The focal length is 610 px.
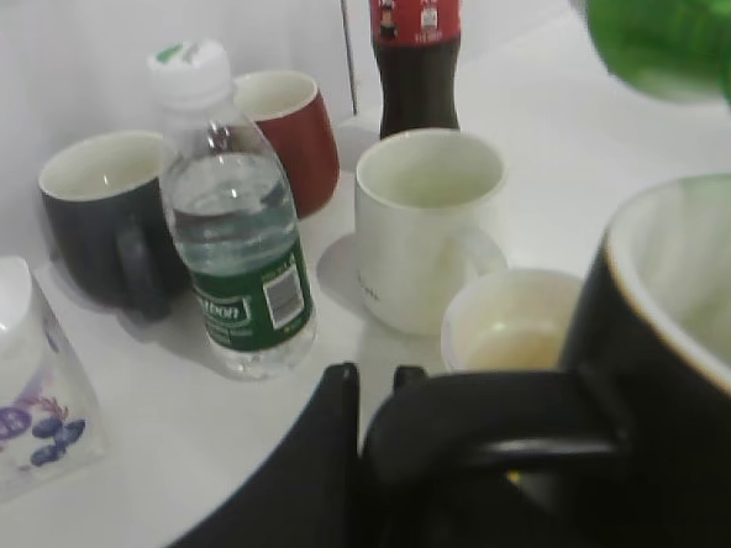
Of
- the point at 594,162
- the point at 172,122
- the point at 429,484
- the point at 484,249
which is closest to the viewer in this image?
the point at 429,484

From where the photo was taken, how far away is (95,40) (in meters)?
0.387

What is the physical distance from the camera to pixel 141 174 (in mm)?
382

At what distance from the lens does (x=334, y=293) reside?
14.76 inches

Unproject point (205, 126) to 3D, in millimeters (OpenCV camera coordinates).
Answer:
(-66, -61, 250)

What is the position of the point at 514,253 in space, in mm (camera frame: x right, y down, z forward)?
(95, -13, 390)

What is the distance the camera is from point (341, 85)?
0.543m

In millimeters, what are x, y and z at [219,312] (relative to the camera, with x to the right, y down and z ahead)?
(-71, 19, 293)

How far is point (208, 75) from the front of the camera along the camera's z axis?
0.235m

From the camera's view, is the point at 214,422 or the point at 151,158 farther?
the point at 151,158

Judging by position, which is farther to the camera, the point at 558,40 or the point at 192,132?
the point at 558,40

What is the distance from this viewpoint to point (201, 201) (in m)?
0.258

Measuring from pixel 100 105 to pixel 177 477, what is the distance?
25.8 centimetres

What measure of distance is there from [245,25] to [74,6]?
0.122m

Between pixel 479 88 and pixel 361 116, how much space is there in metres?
0.120

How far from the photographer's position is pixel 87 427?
0.946ft

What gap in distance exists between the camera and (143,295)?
12.92 inches

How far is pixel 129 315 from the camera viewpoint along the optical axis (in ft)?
1.232

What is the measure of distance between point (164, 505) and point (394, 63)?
292 millimetres

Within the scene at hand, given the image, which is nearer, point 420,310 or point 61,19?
point 420,310

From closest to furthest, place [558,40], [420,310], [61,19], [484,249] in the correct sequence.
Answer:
[484,249], [420,310], [61,19], [558,40]

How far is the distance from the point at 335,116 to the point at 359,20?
0.086 metres

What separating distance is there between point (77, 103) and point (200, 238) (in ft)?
0.664
